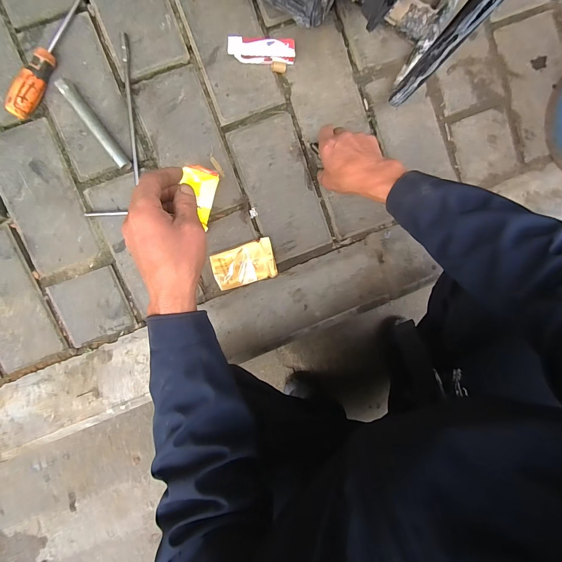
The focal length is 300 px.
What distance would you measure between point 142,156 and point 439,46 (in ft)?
1.456

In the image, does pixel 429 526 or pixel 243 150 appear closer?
pixel 429 526

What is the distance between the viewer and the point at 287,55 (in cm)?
48.0

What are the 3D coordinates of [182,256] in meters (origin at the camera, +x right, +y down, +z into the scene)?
(-0.095, -0.023, 0.284)

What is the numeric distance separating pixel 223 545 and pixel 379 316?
1.940ft

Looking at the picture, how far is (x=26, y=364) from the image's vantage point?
53.3 centimetres

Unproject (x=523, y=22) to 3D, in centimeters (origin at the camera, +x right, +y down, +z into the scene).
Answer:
(43.6, -46.5, 53.0)

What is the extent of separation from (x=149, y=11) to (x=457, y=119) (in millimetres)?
550

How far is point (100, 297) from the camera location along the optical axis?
51.9 cm

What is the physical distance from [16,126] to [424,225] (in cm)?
64.1

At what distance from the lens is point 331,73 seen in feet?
1.652

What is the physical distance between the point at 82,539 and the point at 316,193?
106.0 centimetres

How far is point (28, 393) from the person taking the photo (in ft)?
1.774

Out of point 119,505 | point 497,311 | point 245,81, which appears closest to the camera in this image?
point 497,311

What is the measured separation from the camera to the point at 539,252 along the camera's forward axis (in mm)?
270

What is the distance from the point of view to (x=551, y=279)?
264 millimetres

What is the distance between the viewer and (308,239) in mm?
532

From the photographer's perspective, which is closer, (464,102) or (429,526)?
(429,526)

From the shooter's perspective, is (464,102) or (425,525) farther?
(464,102)

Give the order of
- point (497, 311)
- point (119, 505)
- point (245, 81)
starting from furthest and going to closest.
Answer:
point (119, 505) > point (245, 81) > point (497, 311)

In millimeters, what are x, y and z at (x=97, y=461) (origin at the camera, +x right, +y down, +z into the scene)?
(-467, 459, 751)

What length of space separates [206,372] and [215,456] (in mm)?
85

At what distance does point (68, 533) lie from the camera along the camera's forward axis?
2.552ft
